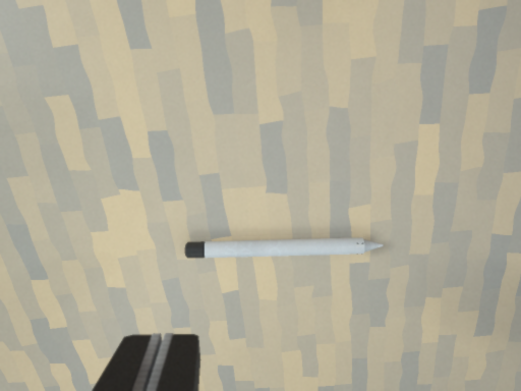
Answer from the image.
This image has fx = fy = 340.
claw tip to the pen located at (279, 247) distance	87mm
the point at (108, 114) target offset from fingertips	left: 41mm, up: 47mm, forward: 87mm
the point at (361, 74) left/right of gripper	right
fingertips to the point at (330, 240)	102mm
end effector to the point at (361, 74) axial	84mm
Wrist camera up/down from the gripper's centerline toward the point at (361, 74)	up
